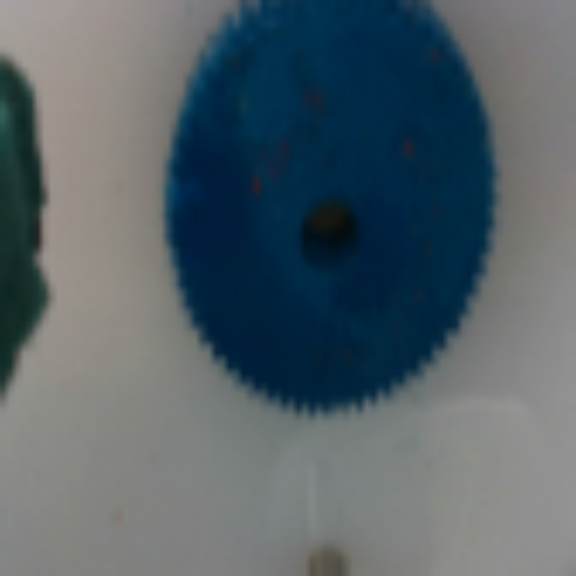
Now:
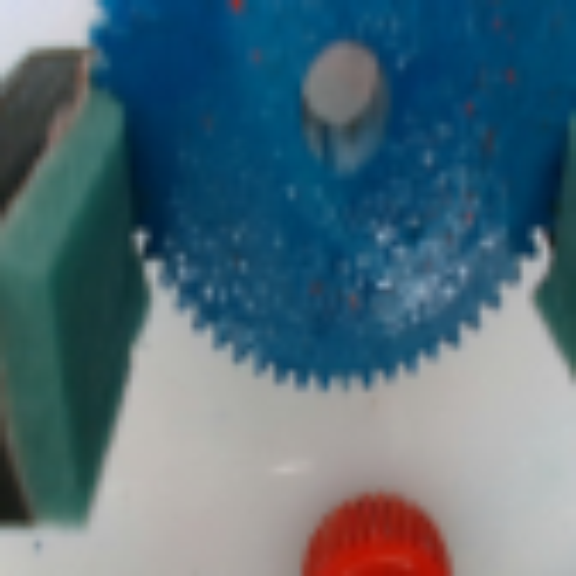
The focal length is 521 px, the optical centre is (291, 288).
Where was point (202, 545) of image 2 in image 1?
out of view
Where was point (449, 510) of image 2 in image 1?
out of view
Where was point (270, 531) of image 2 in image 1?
out of view
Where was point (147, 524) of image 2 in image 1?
out of view
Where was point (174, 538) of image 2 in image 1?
out of view
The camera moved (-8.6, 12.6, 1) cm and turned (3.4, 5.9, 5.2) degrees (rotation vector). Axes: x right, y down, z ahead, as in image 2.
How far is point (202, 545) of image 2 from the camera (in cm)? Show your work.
Same point in image 1: out of view, so can't triangulate
Depth by eye ≈ 33.3 cm
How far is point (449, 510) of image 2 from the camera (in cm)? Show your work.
Same point in image 1: out of view, so can't triangulate
Depth by eye ≈ 33.9 cm
